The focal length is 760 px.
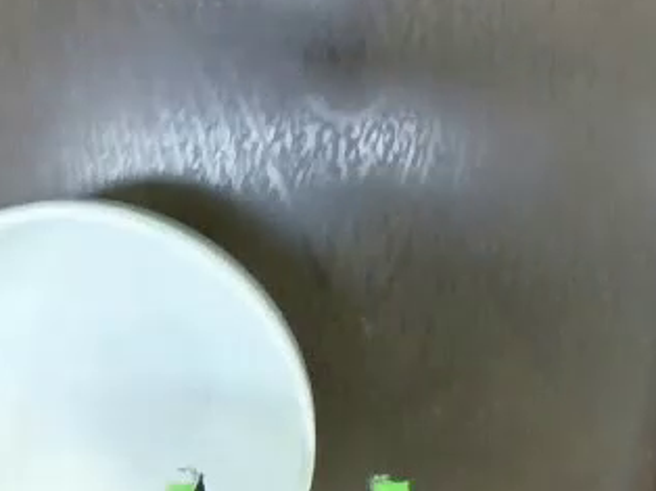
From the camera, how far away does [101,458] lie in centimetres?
19.8

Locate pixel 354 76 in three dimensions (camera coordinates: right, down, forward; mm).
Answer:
(7, -46, 204)

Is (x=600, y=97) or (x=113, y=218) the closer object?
(x=113, y=218)

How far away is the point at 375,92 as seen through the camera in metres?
0.205

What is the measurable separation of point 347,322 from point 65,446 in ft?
0.288

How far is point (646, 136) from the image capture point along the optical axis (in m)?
0.207

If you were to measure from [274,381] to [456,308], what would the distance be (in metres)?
0.064

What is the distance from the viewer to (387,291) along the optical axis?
216mm

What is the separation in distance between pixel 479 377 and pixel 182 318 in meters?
0.090

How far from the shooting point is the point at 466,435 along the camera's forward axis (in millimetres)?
224

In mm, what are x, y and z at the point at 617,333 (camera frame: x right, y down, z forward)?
(88, 25, 218)

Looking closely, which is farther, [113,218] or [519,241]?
[519,241]

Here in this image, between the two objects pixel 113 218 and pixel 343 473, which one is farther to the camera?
pixel 343 473

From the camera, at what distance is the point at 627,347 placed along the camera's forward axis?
0.719 ft

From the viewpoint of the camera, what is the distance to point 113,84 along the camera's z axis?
0.670 feet

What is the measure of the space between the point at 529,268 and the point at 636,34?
2.97 inches

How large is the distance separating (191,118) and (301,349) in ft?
0.241

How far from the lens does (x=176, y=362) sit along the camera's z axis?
0.192 m

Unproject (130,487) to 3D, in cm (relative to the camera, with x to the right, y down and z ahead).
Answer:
(-5.5, 6.8, 20.0)

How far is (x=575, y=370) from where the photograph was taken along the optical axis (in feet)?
0.723

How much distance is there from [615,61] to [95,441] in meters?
0.182
